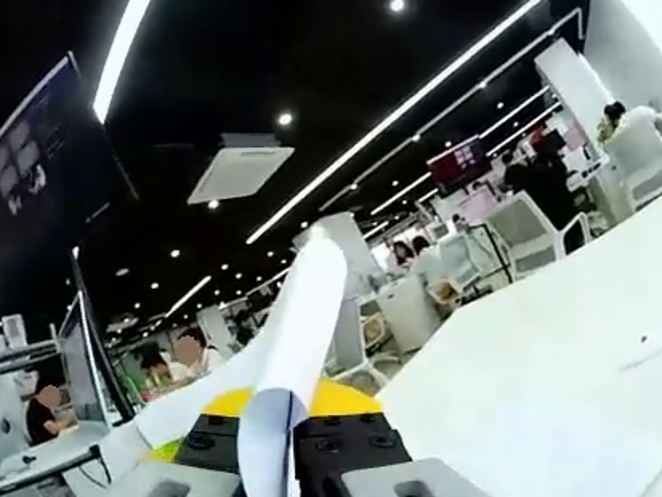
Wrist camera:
Operator: Do you think point (324,10) or point (417,45) is closer to the camera?
Robot: Point (324,10)
Operator: Tell me how far it is between point (521,48) and point (209,85).
Robot: 15.6 feet
Operator: Distance from camera: which is greater, point (130,186) or point (521,48)?
Robot: Point (521,48)
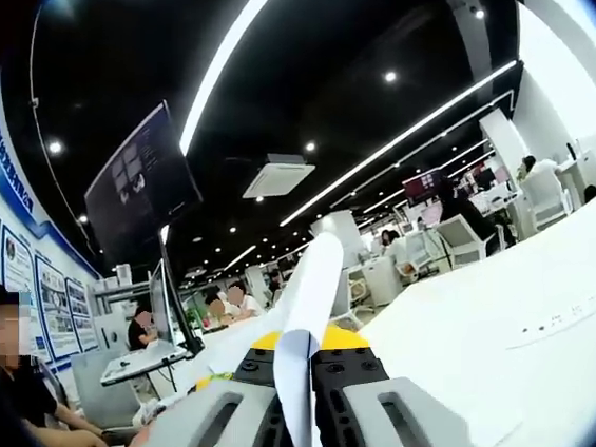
Operator: Do you think point (292,164) or point (193,348) is closer to the camera?
Robot: Point (193,348)
Operator: Tell me how far it is between point (406,88) and point (400,59).
Robot: 2.2 feet
Operator: Distance from camera: which is greater, point (367,153) or point (406,88)?
Robot: Point (367,153)
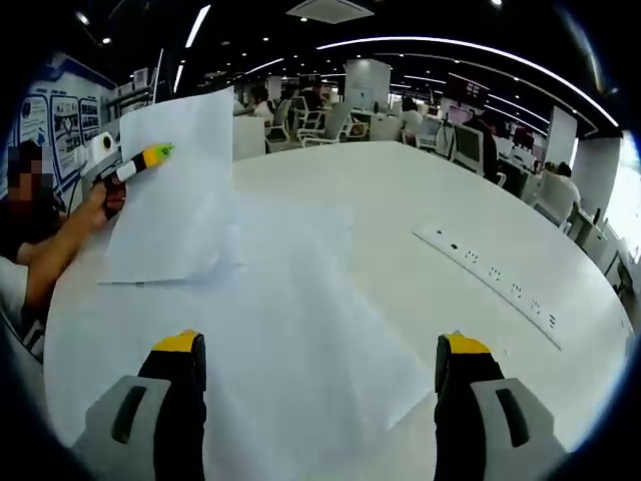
Operator: Do you think point (247,382) or point (289,112) is closer to the camera?
Robot: Point (247,382)
Operator: Tell me how far it is between point (150,284) and point (247,382).
Robot: 0.5 feet
Operator: Distance from camera: which is greater, point (480,314) or point (443,360)?
Robot: Point (480,314)
